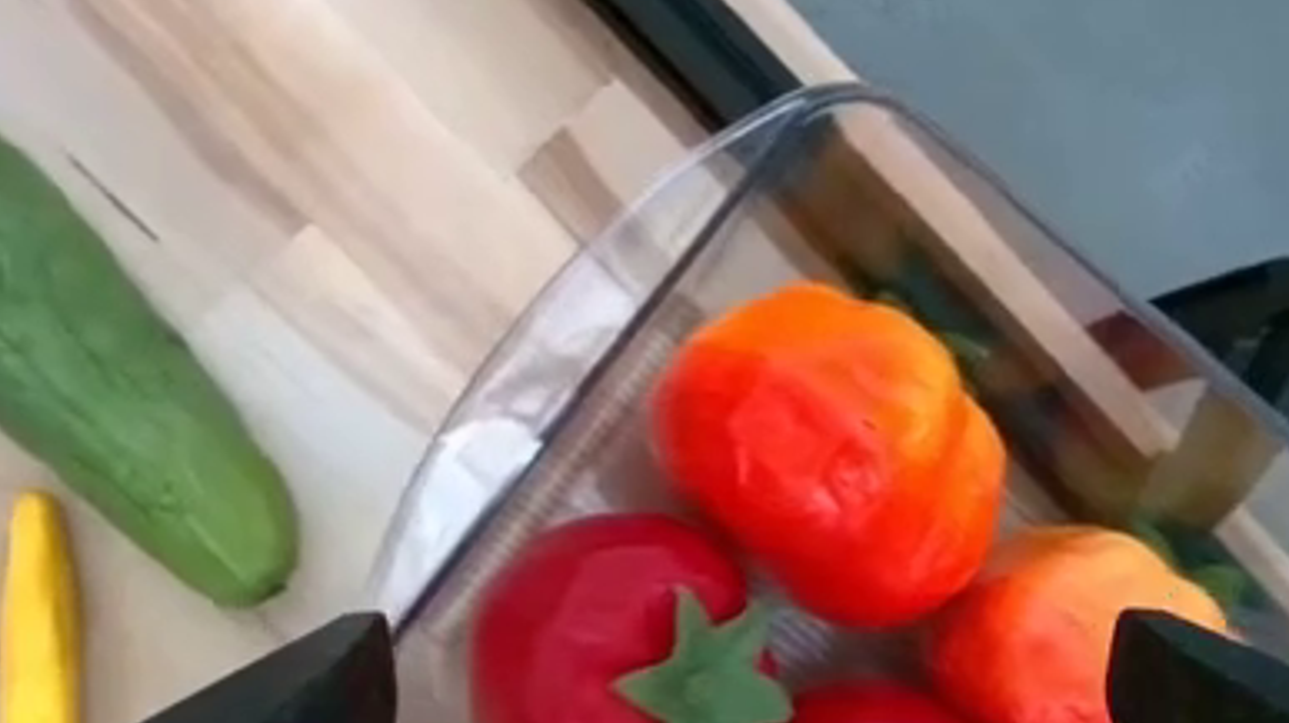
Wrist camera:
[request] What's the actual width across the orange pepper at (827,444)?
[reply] 3.0 inches.
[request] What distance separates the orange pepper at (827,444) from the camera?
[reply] 8.6 inches.
